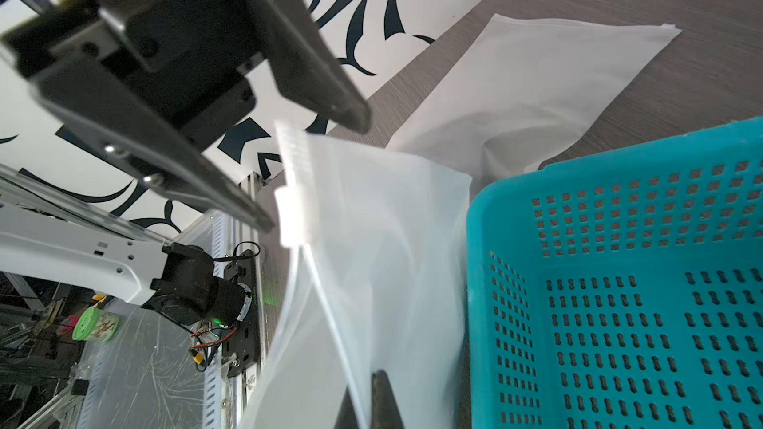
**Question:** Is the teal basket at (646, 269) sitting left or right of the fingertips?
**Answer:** The answer is right.

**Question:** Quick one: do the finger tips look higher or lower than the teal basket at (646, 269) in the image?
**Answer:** In the image, the finger tips appear lower than the teal basket at (646, 269).

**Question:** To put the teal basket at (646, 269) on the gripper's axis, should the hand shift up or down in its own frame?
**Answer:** Move down.

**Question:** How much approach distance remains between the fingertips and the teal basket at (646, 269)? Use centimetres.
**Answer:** Estimated 14.7 cm.

